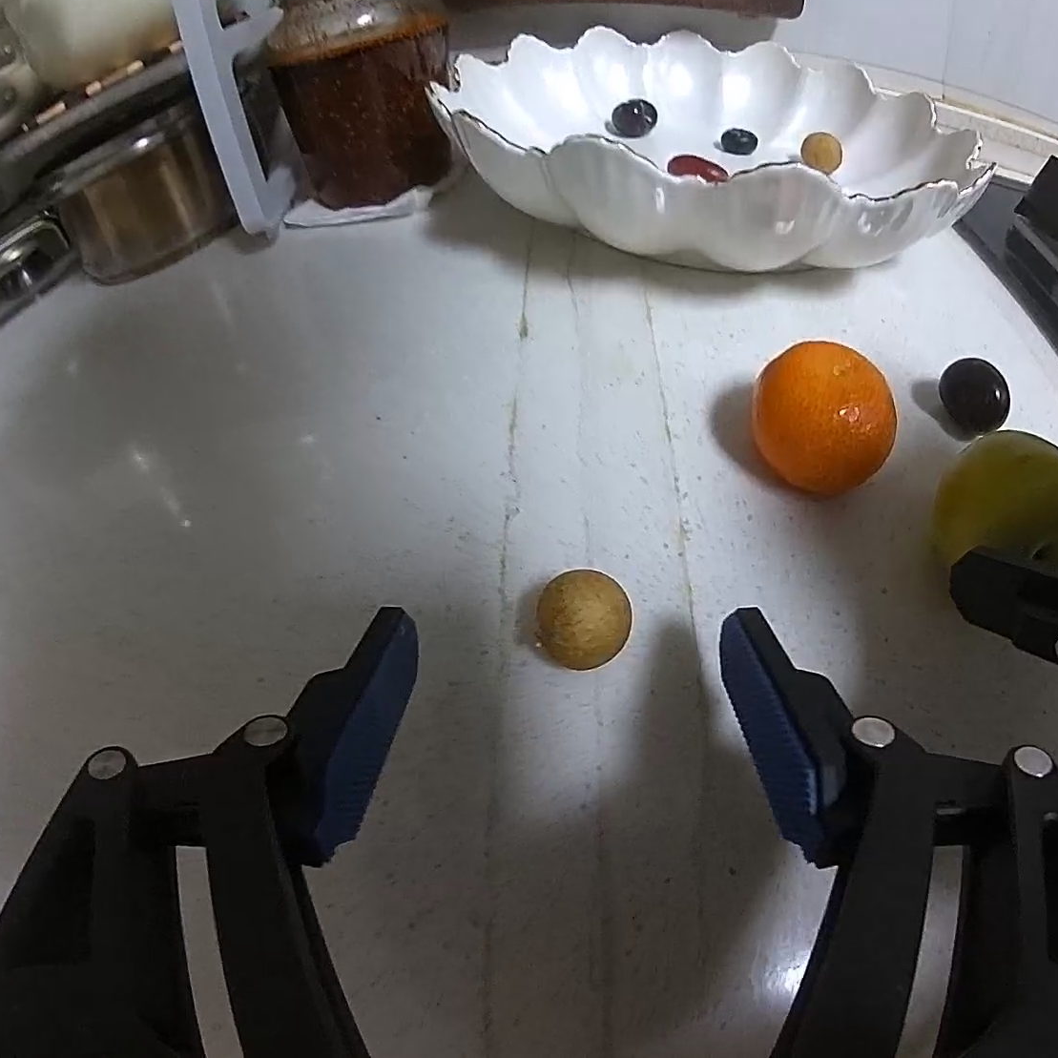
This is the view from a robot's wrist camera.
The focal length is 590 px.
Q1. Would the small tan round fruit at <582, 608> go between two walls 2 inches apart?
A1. yes

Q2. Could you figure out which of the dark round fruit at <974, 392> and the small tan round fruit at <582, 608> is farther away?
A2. the dark round fruit

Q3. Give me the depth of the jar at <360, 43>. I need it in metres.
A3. ~0.220 metres

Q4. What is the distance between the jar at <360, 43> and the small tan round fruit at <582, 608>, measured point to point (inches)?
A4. ~10.9 inches

